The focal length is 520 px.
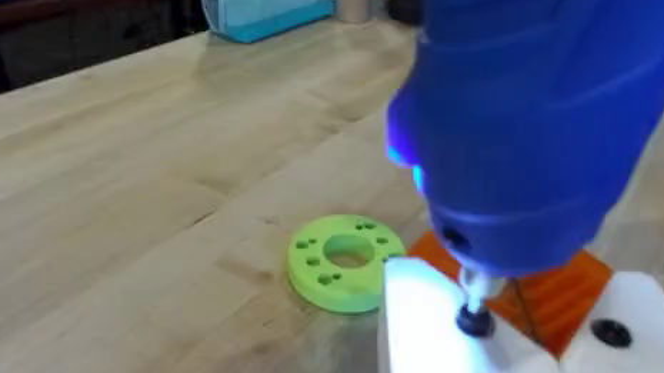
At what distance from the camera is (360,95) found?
0.646 m

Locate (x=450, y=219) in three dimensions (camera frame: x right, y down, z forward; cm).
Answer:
(2.9, 0.8, 12.6)

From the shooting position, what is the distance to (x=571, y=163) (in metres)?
0.103

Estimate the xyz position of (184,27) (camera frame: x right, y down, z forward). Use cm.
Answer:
(-70.4, -76.3, 255.7)

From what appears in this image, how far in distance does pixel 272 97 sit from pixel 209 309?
324 millimetres

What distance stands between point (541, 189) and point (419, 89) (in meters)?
0.034

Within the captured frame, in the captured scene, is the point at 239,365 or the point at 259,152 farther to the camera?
the point at 259,152

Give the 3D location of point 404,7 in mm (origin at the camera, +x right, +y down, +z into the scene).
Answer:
(122, -297, 863)

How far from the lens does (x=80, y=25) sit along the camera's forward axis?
3.157 metres

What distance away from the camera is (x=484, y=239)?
0.123 meters

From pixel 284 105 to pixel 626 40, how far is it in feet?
1.767

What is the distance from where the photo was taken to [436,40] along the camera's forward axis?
0.347ft

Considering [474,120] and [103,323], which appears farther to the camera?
[103,323]

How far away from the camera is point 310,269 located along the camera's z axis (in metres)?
0.370

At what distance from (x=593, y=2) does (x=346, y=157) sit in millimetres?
442

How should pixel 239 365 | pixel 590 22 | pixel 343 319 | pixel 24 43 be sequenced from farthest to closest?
1. pixel 24 43
2. pixel 343 319
3. pixel 239 365
4. pixel 590 22

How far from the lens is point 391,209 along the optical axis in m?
0.461

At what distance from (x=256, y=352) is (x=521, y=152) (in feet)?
0.893

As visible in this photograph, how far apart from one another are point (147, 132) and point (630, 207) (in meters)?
0.484

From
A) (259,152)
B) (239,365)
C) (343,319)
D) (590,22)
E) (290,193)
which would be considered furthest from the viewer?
(259,152)

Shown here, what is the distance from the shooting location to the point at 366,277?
14.32 inches

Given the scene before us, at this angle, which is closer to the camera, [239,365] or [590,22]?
[590,22]

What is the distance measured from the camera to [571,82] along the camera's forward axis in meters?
0.093
